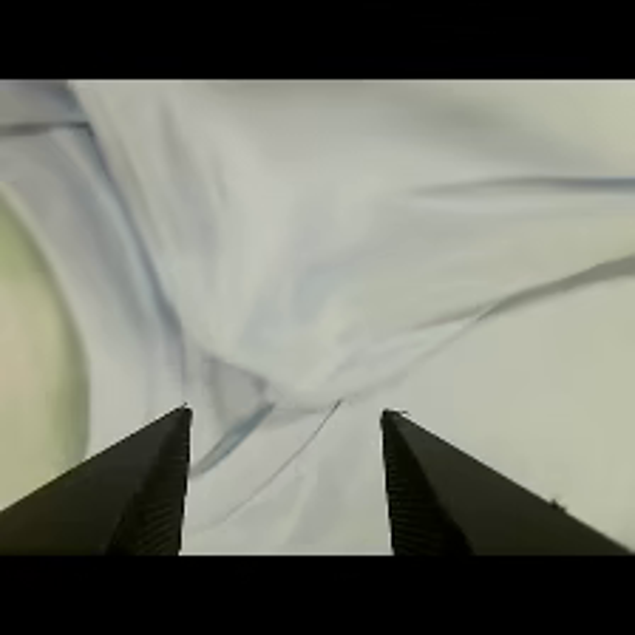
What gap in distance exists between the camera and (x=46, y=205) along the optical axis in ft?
0.684

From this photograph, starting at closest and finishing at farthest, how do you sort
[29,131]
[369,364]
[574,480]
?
[29,131] < [369,364] < [574,480]

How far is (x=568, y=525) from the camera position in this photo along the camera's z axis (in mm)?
82

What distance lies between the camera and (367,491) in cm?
29.6

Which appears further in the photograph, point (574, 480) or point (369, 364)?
point (574, 480)

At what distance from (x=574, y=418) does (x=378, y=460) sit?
10.9 centimetres

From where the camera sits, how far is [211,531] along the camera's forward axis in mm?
271

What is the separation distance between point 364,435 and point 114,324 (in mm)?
115

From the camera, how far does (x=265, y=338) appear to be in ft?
0.829

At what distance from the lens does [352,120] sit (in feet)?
0.784

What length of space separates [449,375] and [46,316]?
16.6 centimetres

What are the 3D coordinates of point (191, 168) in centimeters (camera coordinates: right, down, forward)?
(-3.4, -5.2, 22.2)

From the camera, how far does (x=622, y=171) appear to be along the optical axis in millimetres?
295

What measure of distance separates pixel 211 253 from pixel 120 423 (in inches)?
2.69

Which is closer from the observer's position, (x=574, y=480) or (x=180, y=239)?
(x=180, y=239)

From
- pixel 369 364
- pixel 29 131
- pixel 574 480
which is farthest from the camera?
pixel 574 480

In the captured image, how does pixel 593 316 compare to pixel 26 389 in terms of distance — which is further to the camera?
pixel 593 316

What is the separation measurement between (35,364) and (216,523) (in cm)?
9.8

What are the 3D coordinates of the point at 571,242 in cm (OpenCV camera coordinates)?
(12.0, -3.7, 29.7)

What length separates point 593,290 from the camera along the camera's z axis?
1.021 ft

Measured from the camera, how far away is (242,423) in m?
0.260

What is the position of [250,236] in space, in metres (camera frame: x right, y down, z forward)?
(-0.016, -0.032, 0.238)

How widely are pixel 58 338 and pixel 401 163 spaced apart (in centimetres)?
13.6
